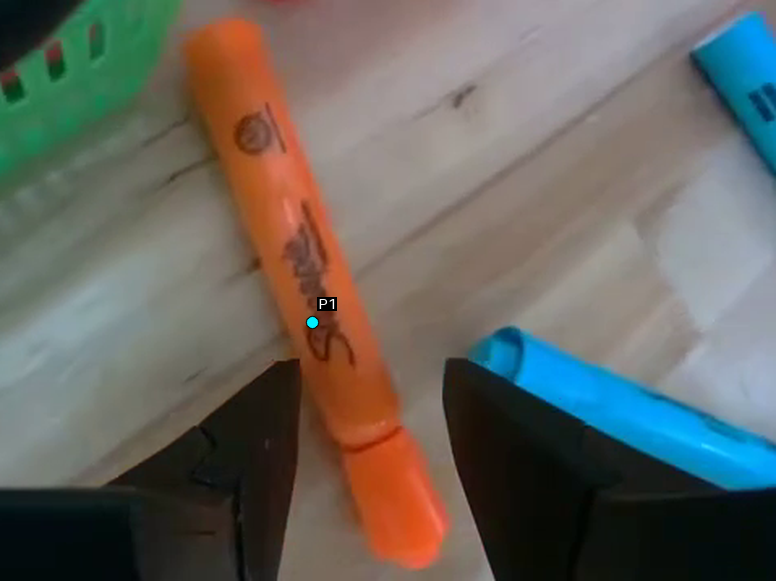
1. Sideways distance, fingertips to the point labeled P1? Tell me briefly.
Probably 1.4 centimeters left.
